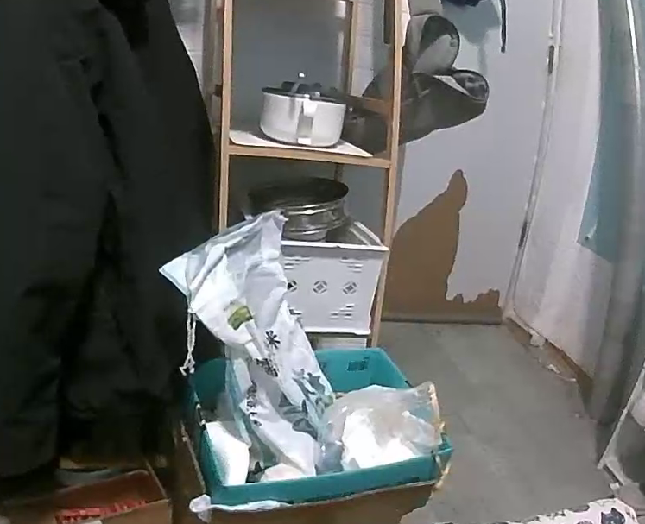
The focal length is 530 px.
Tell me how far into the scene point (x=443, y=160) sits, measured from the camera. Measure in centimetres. 180 centimetres
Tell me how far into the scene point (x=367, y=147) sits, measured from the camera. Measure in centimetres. 99 centimetres
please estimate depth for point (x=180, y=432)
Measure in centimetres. 72 centimetres
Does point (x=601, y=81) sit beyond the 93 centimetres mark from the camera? yes
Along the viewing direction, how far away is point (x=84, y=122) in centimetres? 57 centimetres
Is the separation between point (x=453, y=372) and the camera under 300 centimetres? yes
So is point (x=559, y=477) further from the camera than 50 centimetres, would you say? yes
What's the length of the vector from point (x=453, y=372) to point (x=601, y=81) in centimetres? 118 centimetres
